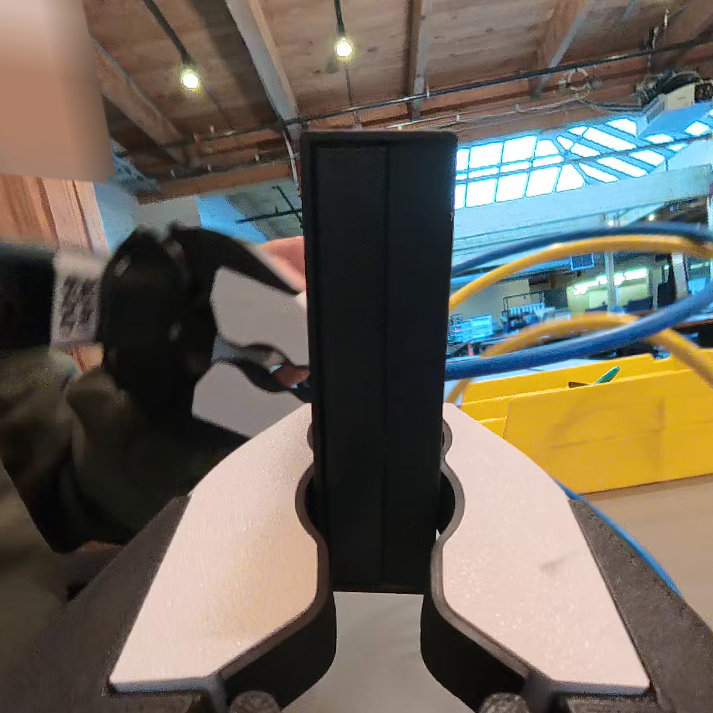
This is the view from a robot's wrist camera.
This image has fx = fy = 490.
[INFO] range delta point (3, 511) minus point (259, 548): 238 millimetres
[INFO] 3D distance between point (550, 374) and point (685, 502): 269 millimetres
[INFO] camera proximity point (550, 374) vs point (155, 603): Point (155, 603)
